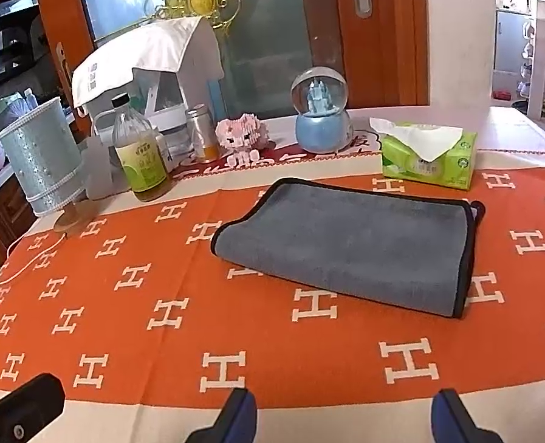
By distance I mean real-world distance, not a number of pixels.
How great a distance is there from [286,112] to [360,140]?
1.032 ft

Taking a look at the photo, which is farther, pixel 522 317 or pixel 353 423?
pixel 522 317

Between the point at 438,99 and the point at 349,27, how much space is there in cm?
27.1

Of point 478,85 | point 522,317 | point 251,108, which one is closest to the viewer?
point 522,317

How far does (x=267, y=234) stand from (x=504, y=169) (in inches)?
15.50

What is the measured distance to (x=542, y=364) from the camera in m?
0.248

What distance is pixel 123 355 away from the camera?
37.9 cm

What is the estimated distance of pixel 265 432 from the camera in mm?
271

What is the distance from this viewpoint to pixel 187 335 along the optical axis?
0.380 meters

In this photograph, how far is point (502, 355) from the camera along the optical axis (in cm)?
26.9

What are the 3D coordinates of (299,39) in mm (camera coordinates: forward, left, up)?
(813, -45, 438)

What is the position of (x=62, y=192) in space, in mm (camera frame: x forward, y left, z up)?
(599, 381, 69)

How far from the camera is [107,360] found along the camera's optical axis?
38.0 cm

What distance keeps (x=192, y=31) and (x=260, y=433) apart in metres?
0.732

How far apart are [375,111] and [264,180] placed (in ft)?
1.156

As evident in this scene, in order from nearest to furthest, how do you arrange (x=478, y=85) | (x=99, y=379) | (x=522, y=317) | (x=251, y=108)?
(x=522, y=317), (x=99, y=379), (x=478, y=85), (x=251, y=108)

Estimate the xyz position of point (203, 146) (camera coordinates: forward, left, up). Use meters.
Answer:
(0.722, 0.138, 0.150)

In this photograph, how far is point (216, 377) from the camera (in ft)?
1.079

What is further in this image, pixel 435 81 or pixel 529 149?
pixel 435 81

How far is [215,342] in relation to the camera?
0.363 metres

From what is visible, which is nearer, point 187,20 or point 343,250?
point 343,250

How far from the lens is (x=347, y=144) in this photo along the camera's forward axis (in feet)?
2.161

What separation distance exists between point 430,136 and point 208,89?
1.737 feet
